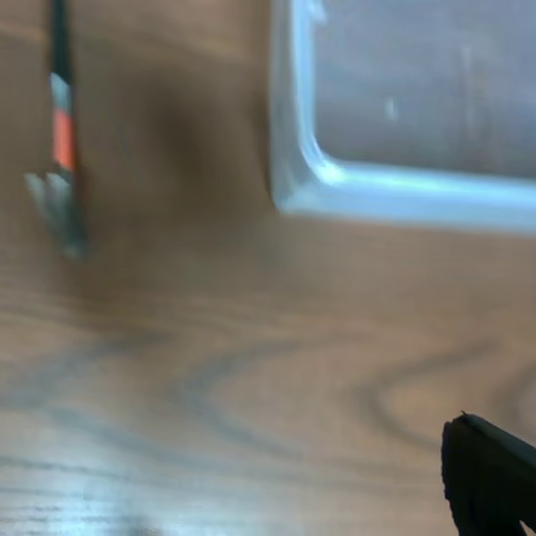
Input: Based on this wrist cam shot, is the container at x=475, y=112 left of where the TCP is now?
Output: nope
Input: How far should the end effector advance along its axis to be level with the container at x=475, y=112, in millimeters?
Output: 292
